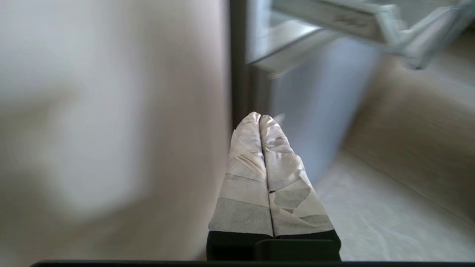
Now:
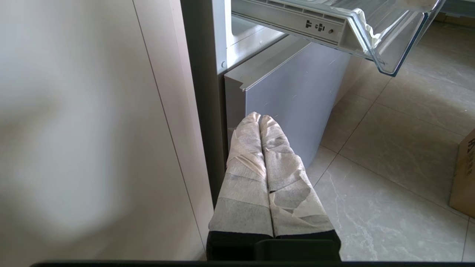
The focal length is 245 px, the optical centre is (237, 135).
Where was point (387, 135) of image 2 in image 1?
[410, 143]
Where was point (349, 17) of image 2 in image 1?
[379, 12]
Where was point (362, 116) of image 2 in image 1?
[385, 123]
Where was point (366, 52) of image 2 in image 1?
[395, 45]
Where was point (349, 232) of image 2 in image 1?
[363, 235]
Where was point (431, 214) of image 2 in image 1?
[453, 226]
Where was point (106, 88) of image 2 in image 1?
[153, 65]
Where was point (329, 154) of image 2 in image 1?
[348, 157]
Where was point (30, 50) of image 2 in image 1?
[100, 26]
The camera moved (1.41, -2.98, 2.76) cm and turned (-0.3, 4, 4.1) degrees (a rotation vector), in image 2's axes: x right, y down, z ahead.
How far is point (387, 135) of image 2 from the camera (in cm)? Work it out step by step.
In image 1: (410, 143)
Lens distortion: small
Without the rotation = (410, 143) rotated by (0.3, -4, -4.1) degrees = (386, 130)
Disparity in y = 130 - 135 = -5 px, too small to triangulate
Depth ~ 140.2 cm
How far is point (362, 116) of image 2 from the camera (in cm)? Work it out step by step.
In image 1: (385, 123)
Lens distortion: small
Without the rotation = (385, 123) rotated by (0.3, -4, -4.1) degrees = (361, 113)
Disparity in y = 113 - 116 = -3 px, too small to triangulate
Depth ~ 151.0 cm
